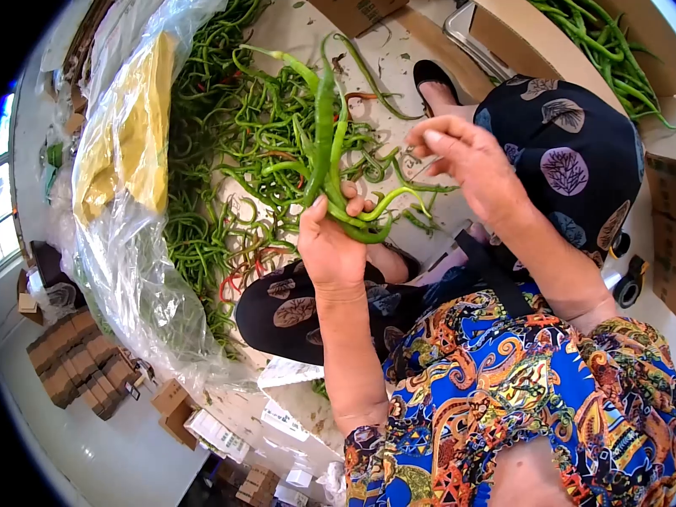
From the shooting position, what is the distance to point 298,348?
35.0 centimetres

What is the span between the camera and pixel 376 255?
0.595m

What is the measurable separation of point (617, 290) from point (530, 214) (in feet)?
2.334

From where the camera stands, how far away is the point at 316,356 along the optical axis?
0.356 metres

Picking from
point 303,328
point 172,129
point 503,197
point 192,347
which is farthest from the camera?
point 192,347

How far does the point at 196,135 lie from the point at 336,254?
0.677m

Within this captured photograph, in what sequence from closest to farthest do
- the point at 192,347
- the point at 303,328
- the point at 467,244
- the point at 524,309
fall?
the point at 524,309
the point at 303,328
the point at 467,244
the point at 192,347

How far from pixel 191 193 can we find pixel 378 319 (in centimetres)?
71.7

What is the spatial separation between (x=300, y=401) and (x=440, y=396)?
732 millimetres

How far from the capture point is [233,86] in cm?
56.2

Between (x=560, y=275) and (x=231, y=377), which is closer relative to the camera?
(x=560, y=275)

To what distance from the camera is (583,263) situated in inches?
7.44

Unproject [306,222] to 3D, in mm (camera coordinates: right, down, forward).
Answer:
(-34, -33, 273)

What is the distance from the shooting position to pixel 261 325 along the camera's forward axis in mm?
346

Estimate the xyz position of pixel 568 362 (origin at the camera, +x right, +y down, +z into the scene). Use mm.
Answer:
(201, 100, 146)

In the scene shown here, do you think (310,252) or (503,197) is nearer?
(503,197)

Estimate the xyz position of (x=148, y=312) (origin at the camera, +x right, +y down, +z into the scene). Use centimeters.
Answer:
(-75.9, 22.2, 80.3)

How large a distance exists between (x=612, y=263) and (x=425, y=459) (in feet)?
2.551

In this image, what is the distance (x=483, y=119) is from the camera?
30.1 centimetres

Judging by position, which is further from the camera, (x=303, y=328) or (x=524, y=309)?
(x=303, y=328)

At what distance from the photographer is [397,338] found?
1.347 ft

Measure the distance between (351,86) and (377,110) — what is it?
3.64 inches

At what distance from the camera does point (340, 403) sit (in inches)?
12.60
